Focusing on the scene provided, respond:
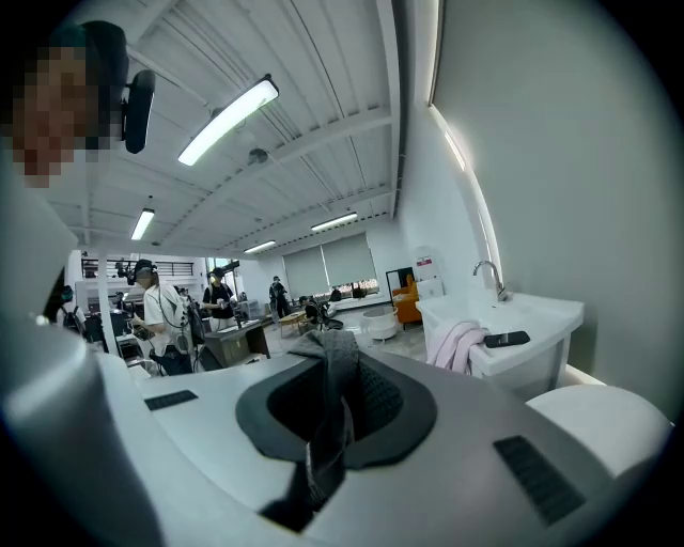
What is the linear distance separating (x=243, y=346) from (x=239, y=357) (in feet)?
0.593

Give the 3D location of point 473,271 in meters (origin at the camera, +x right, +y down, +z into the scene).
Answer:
(0.814, 0.014, 0.827)

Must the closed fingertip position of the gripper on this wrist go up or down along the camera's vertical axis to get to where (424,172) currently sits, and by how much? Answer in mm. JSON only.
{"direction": "up", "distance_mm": 1226}

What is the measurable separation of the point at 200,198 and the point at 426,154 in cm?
345.0

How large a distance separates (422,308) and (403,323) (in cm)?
180.9

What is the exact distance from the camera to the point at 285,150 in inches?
66.28

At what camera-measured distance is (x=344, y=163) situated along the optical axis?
2.403 meters

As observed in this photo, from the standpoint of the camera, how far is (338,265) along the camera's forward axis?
4.872 meters

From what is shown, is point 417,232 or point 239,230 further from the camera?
point 239,230

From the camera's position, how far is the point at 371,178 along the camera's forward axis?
2991 mm

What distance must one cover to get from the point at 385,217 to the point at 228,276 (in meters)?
5.460

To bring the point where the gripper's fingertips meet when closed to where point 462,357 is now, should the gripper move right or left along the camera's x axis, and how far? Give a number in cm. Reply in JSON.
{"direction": "right", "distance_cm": 43.6}

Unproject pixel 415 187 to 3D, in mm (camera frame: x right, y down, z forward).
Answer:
(1138, -1261, 2198)

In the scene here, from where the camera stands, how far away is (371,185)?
324.8 cm

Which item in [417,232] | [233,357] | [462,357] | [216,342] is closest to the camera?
[462,357]

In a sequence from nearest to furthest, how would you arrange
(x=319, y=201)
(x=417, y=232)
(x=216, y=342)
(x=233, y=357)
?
1. (x=216, y=342)
2. (x=233, y=357)
3. (x=417, y=232)
4. (x=319, y=201)

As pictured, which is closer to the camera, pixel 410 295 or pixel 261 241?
pixel 410 295

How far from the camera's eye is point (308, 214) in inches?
152.37

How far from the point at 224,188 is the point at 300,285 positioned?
140.73 inches

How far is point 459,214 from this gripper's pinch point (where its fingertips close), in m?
1.553

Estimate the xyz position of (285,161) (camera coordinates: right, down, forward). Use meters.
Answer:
(-0.700, -1.376, 1.782)

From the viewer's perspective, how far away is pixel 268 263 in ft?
16.751

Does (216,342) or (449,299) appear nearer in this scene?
(449,299)

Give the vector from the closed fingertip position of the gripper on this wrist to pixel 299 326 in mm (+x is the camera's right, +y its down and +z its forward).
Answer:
(-1036, 1389, 3810)

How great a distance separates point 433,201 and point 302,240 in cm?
407.1

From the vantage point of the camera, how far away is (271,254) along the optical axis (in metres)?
5.077

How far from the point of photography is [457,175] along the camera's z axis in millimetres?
1015
